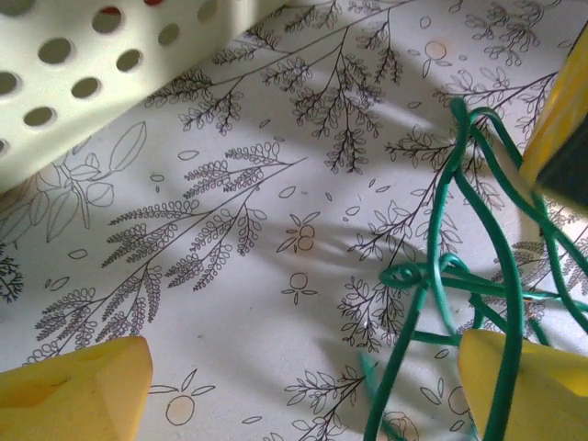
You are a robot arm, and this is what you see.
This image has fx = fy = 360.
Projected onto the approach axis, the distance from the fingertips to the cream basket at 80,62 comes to 0.031 m.
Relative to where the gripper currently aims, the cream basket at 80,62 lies 0.058 m to the left and 0.069 m up.
